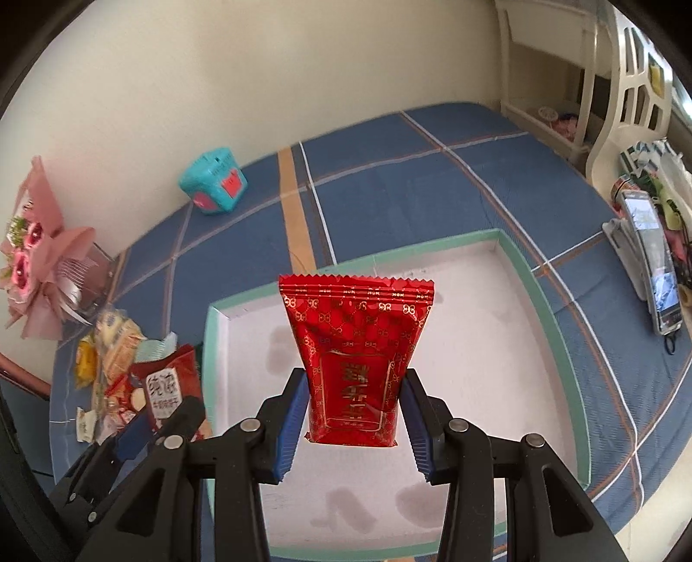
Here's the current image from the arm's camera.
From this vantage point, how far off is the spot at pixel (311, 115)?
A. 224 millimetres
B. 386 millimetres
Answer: B. 386 millimetres
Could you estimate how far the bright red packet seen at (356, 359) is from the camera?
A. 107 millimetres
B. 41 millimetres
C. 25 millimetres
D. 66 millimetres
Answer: A. 107 millimetres
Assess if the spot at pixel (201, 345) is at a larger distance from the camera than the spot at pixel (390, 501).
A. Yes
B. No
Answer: A. Yes
